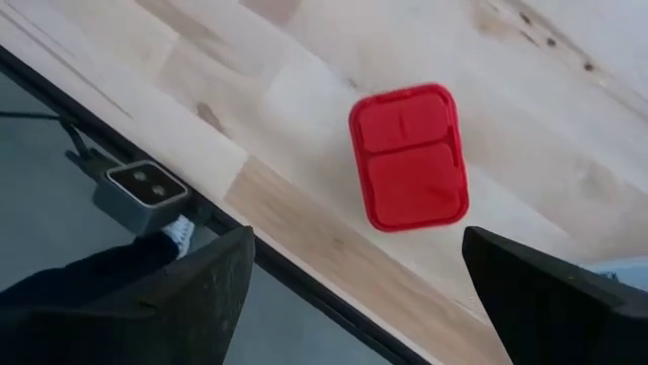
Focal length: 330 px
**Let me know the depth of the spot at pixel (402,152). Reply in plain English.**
The picture puts the spot at pixel (402,152) at a depth of 5.9 inches.

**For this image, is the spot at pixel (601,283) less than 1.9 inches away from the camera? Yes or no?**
No.

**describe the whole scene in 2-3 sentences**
A red rounded rectangular object with a raised rim and a divider across it sits on a pale wood-plank surface with knots and darker patches. Two dark gripper fingers come in from the bottom left and bottom right. Past the dark edge of the surface on the left there's a grey-green floor and a small dark device with a cable, and a bit of something light blue shows at the right edge.

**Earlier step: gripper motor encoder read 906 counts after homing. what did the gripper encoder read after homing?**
It read 906 counts.

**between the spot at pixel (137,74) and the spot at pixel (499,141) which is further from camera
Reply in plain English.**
Comparing how far the spot at pixel (137,74) and the spot at pixel (499,141) are from the camera, the farther is the spot at pixel (137,74).

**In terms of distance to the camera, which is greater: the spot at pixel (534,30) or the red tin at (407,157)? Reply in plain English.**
For the spot at pixel (534,30) versus the red tin at (407,157), the deeper object is the spot at pixel (534,30).

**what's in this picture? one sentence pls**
A wrist or gripper camera view looking down at a red, rounded rectangular object on a light wood surface, with dark gripper fingers at the bottom of the frame.

